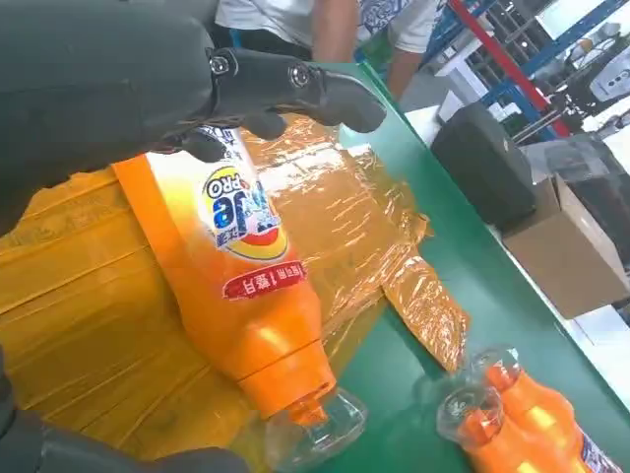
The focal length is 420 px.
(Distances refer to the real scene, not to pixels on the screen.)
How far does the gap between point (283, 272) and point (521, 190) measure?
699 millimetres

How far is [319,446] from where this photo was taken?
21.9 centimetres

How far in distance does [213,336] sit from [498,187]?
0.726 meters

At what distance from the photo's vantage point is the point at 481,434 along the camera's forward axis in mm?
364

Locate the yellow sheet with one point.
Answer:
[93, 324]

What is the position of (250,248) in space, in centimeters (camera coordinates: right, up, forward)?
(-3.7, -0.7, 23.7)

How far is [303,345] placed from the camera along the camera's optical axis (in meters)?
0.233

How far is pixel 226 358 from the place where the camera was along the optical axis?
22.6cm

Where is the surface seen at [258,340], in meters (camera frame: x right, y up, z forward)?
(-0.030, -0.055, 0.223)

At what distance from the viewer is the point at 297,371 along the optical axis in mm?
226

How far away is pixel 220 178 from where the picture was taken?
24.6 cm

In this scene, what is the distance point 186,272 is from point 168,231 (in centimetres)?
2.6

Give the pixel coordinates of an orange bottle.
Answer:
(245, 287)

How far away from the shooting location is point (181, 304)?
238mm

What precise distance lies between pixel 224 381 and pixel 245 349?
0.054 m

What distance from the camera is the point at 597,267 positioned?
814 millimetres
